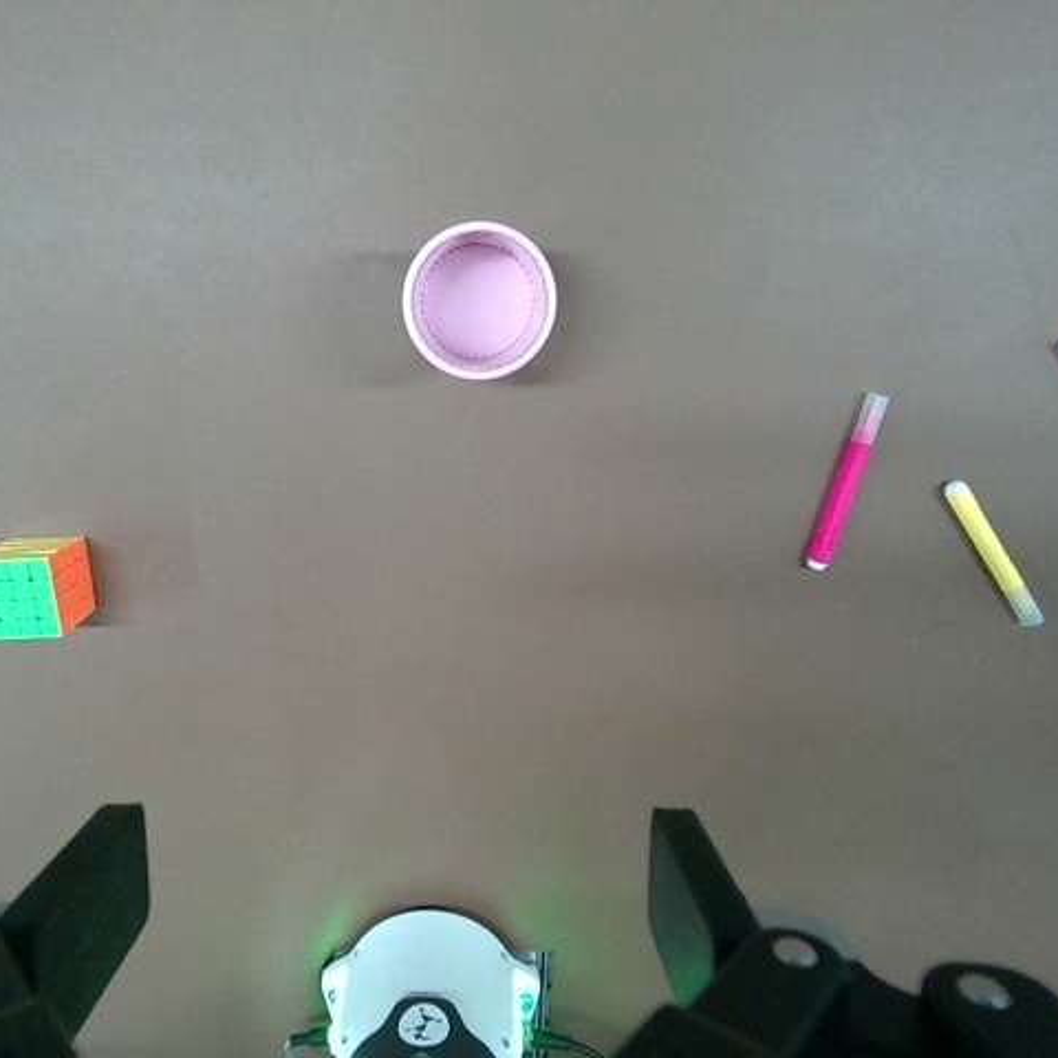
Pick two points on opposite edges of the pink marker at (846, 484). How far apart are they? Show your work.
Actual size ≈ 13.4 cm
Edges: (815, 570), (879, 393)
Size in the image = sqrt((879 - 815)^2 + (570 - 393)^2) = 188 px
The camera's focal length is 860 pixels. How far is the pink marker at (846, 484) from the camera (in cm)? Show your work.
Depth = focal length * actual size / size in the image = 860 * 13.4 / 188 = 61.3 cm
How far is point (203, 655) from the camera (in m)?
0.670
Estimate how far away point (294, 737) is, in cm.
68.7
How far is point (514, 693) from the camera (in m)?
0.673
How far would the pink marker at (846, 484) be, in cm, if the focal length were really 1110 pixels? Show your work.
Depth = focal length * actual size / size in the image = 1110 * 13.4 / 188 = 79.1 cm
